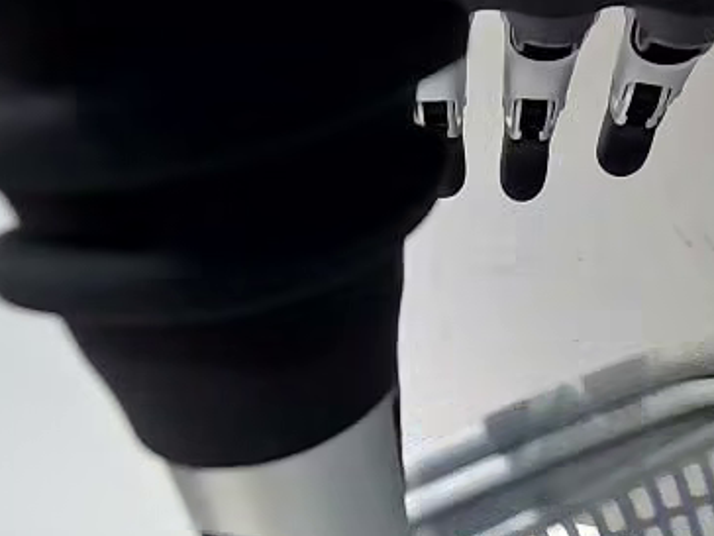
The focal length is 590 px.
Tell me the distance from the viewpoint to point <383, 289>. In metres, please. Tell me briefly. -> 0.064m.
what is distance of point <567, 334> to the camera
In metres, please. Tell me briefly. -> About 0.597m.
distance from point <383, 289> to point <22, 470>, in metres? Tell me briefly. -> Roughly 0.677m.
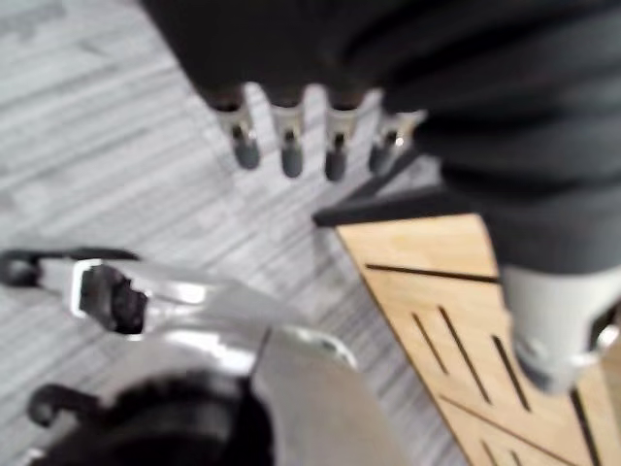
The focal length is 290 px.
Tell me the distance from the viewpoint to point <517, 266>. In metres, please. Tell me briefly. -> 0.089m.
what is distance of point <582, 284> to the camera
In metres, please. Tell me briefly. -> About 0.084m.
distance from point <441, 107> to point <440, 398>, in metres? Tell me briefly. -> Roughly 0.871m.
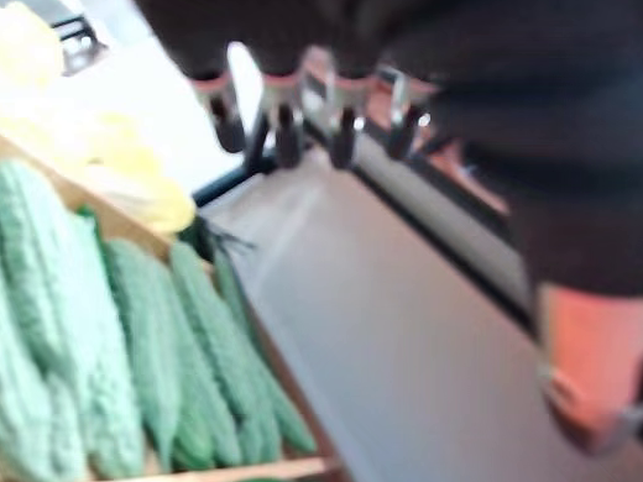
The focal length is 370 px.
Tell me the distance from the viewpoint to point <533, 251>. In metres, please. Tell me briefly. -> 0.075m.
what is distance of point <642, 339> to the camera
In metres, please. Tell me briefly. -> About 0.089m.
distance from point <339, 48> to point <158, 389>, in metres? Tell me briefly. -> Roughly 0.318m.
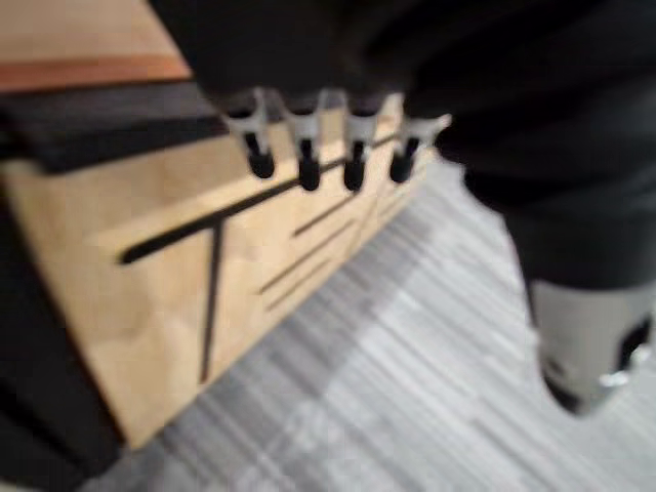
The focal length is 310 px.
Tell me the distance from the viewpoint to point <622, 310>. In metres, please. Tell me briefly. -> 0.082m.
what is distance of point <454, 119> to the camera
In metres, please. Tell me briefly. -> About 0.064m.
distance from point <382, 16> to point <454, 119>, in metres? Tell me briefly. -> Roughly 0.027m.
